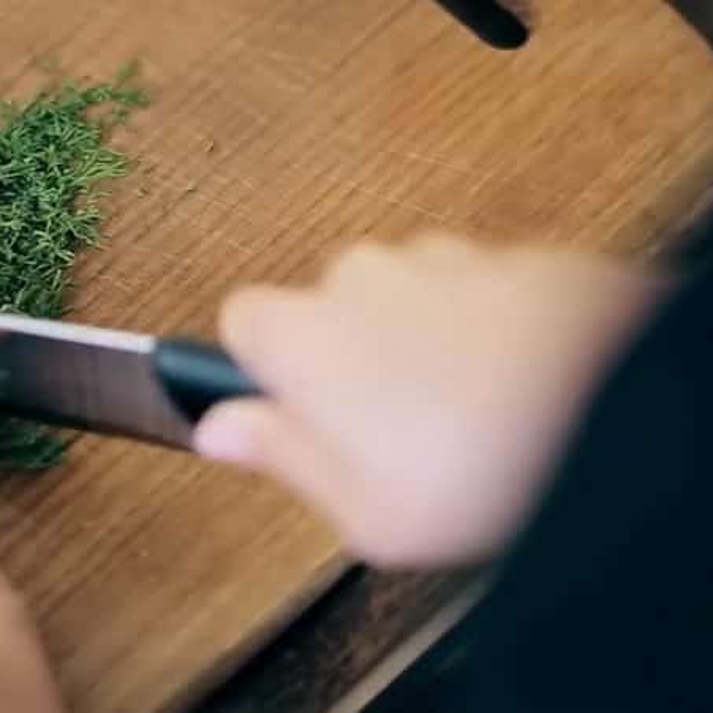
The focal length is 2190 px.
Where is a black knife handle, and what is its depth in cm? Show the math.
Position in the image: (199, 377)
Opposite edges: (154, 358), (258, 396)
Span in the image = √((258 − 154)² + (396 − 358)²) = 111 px
Real span ≈ 3.1 cm
Distance from the camera = focal length × real span ÷ span in the image = 2190 × 3.1 ÷ 111 = 61.2 cm
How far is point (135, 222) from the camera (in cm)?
73.8
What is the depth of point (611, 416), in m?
0.484
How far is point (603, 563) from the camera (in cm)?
49.4
